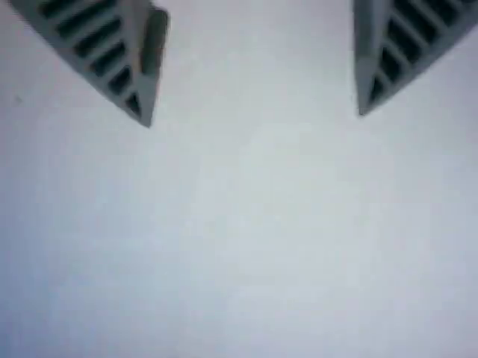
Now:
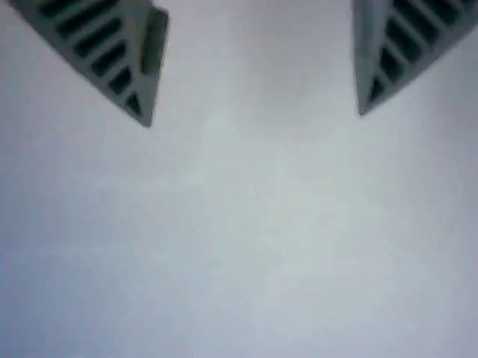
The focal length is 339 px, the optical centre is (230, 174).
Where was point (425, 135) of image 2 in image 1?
[394, 205]
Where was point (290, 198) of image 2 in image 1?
[285, 258]
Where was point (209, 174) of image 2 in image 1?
[218, 236]
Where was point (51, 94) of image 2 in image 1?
[90, 169]
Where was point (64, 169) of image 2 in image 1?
[99, 232]
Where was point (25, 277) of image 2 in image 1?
[64, 324]
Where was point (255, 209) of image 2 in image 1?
[256, 267]
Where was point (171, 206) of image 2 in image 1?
[186, 263]
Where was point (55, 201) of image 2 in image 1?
[91, 258]
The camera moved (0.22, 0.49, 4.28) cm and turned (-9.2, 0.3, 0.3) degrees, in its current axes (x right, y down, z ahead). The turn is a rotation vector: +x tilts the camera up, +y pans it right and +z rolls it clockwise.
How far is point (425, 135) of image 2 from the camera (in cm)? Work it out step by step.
Same point in image 1: (394, 205)
Lens distortion: small
Corrected for the turn = (394, 205) rotated by (9.2, -0.3, -0.3) degrees = (392, 150)
Shift in x = 392 - 425 = -33 px
Pixels from centre = 392 - 230 = 162 px
Depth = (focal length * move right - pixels from centre * move ahead) / shift = (339 * 0.22 - 162 * 4.28) / (-33) = (74.58 - 693.36) / (-33) = -618.78 / (-33) = 18.8 cm
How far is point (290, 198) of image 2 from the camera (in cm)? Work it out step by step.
Same point in image 1: (285, 258)
Lens distortion: small
Corrected for the turn = (285, 258) rotated by (9.2, -0.3, -0.3) degrees = (282, 202)
Shift in x = 282 - 290 = -8 px, too small to triangulate
Estimated depth ≈ 17.4 cm
